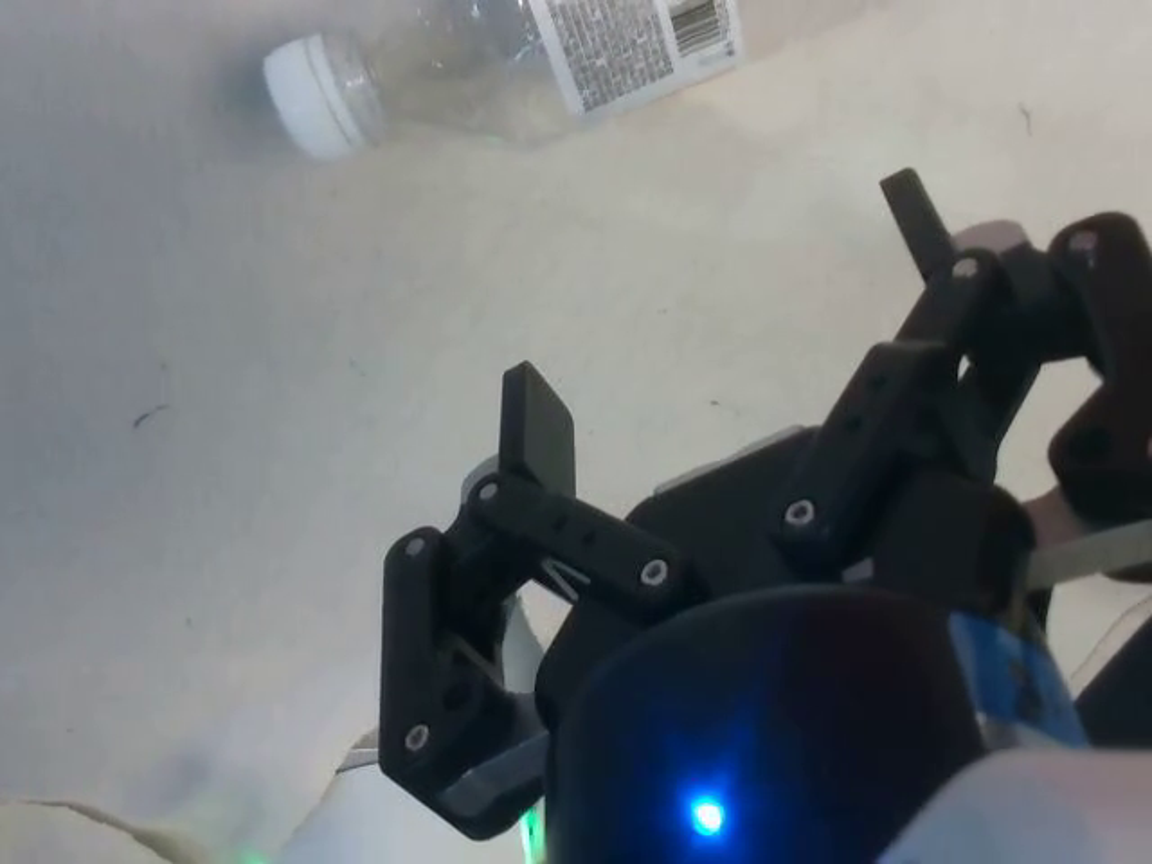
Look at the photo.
1. From the camera's view, which side of the white cap @ (317, 99) faces away from the bottle @ (510, 71), left or right, so a sideways reach there won't hit the bottle @ (510, 71)?
1) left 2) right
1
2. If the bottle @ (510, 71) drifted to the left in the image, would it gain clearance from the white cap @ (317, 99)?
1) yes 2) no
2
